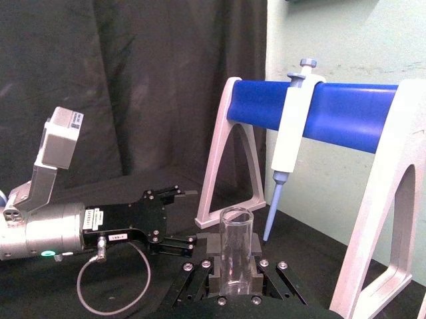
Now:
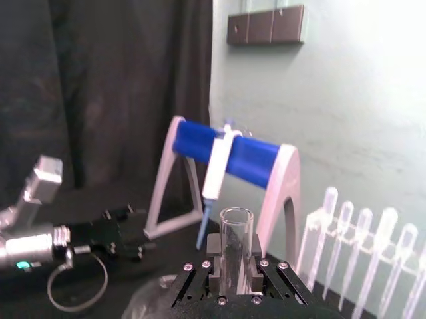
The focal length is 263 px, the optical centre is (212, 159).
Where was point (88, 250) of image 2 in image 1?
[125, 238]
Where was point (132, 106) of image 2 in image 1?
[179, 83]
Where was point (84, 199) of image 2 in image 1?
[131, 186]
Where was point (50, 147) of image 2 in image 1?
[95, 129]
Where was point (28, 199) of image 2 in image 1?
[41, 163]
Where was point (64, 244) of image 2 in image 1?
[95, 229]
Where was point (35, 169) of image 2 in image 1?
[46, 123]
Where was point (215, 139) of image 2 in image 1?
[289, 88]
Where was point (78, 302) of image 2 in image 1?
[117, 303]
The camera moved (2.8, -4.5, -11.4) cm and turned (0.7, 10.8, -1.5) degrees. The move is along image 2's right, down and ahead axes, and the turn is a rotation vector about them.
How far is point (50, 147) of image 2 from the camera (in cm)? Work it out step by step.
Match in image 1: (95, 129)
Lens distortion: small
Corrected for the turn = (95, 129) rotated by (-0.7, -10.8, 1.5) degrees = (31, 125)
Parallax in y = 125 - 147 = -22 px
Pixels from centre = 125 - 159 = -34 px
Depth = (focal length * move down - pixels from centre * move ahead) / parallax = (263 * (-4.5) - (-34) * (-11.4)) / (-22) = (-1183.5 - 387.6) / (-22) = -1571.1 / (-22) = 71.4 cm
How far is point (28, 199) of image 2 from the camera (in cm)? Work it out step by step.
Match in image 1: (41, 163)
Lens distortion: small
Corrected for the turn = (41, 163) rotated by (-0.7, -10.8, 1.5) degrees = (-41, 161)
Parallax in x = -41 - 28 = -69 px
Pixels from centre = -41 - 212 = -253 px
Depth = (focal length * move right - pixels from centre * move ahead) / parallax = (263 * 2.8 - (-253) * (-11.4)) / (-69) = (736.4 - 2884.2) / (-69) = -2147.8 / (-69) = 31.1 cm
